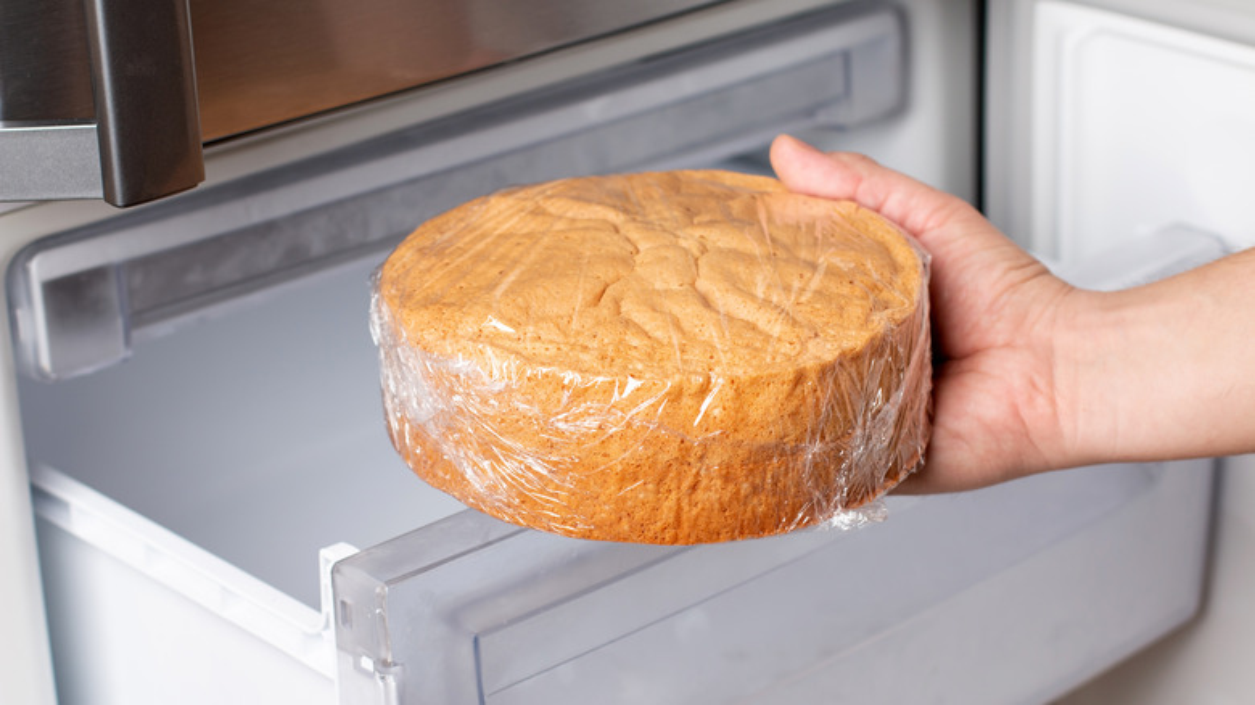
For this image, determine the depth of the golden brown cake crust at (x=657, y=354). Report lengths in cm. Digits only. 72.4
How long is the golden brown cake crust at (x=657, y=354) at its longest point (cm)? Digits only. 20.0
